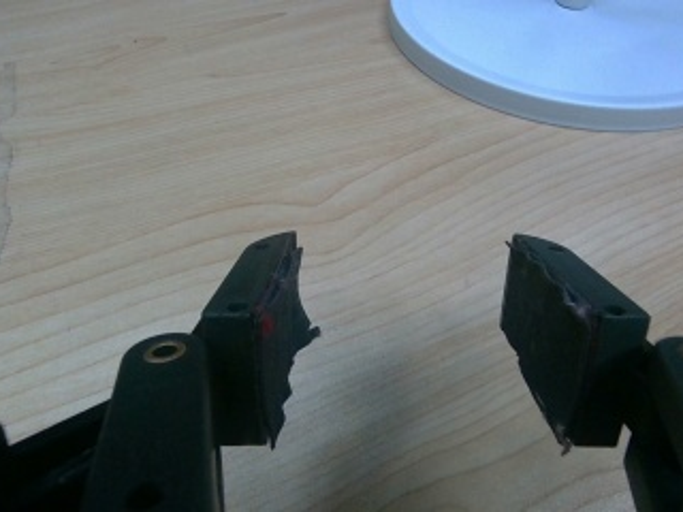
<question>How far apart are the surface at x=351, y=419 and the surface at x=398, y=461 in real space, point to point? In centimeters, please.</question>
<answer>1.8 cm</answer>
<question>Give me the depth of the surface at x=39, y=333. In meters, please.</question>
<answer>0.158 m</answer>
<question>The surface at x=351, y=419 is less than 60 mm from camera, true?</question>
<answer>No</answer>
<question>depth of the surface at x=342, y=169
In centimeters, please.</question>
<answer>19.8 cm</answer>
